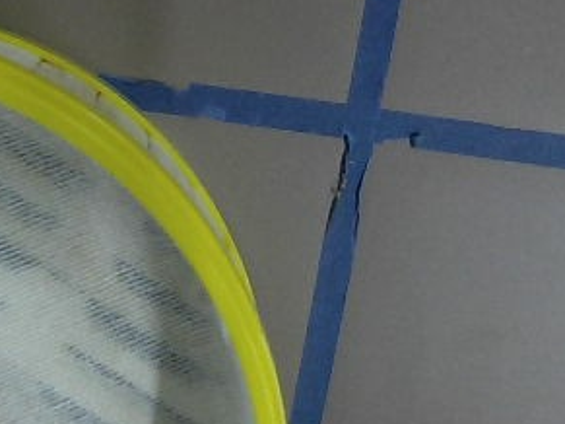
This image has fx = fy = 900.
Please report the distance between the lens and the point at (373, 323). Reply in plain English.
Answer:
The camera is 28.2 centimeters from the point at (373, 323).
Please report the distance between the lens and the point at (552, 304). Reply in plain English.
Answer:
The camera is 28.9 centimeters from the point at (552, 304).
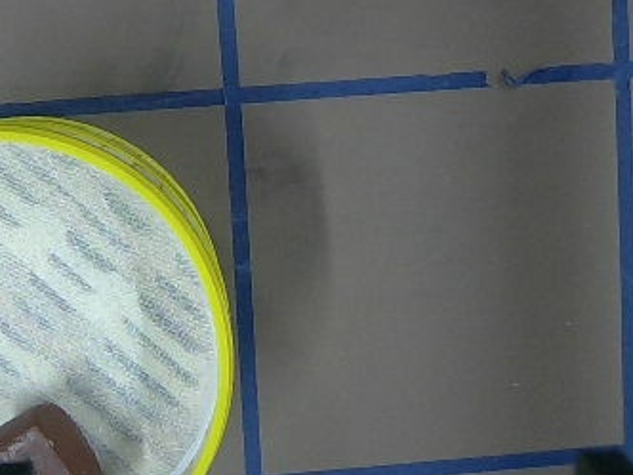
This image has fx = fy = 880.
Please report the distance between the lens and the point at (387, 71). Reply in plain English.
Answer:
The camera is 52.7 centimeters from the point at (387, 71).
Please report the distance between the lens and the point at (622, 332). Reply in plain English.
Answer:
The camera is 57.5 centimeters from the point at (622, 332).
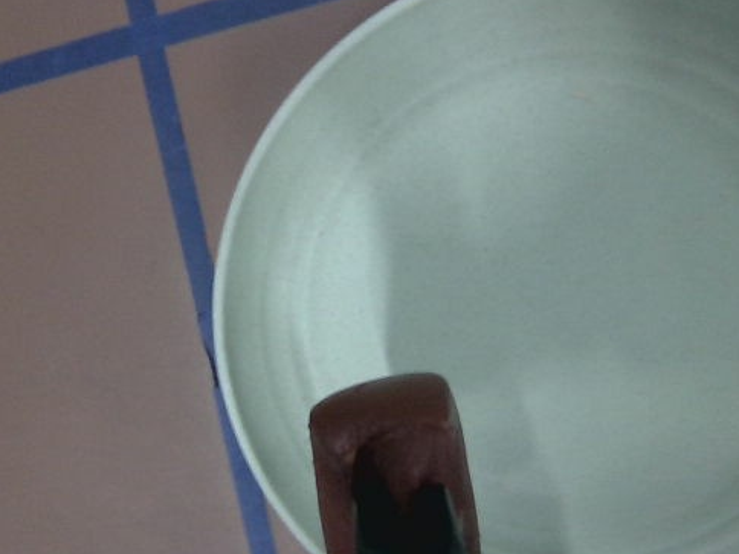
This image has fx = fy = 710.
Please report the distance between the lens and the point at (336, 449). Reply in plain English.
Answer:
The camera is 14.8 centimeters from the point at (336, 449).
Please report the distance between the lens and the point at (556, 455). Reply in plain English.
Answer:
The camera is 21.9 centimeters from the point at (556, 455).
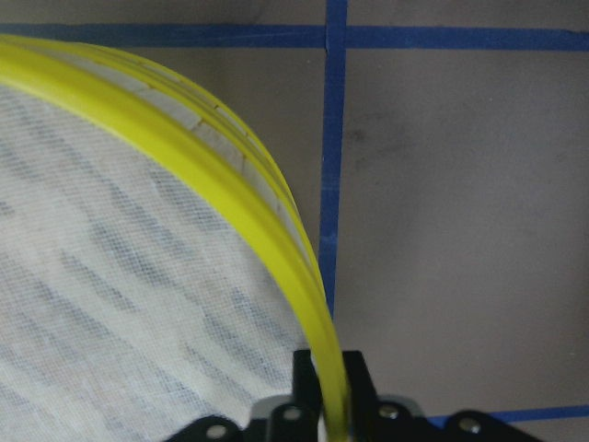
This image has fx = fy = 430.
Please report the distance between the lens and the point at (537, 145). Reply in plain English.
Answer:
The camera is 22.9 centimeters from the point at (537, 145).
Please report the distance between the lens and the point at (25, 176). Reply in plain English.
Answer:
The camera is 12.7 centimeters from the point at (25, 176).
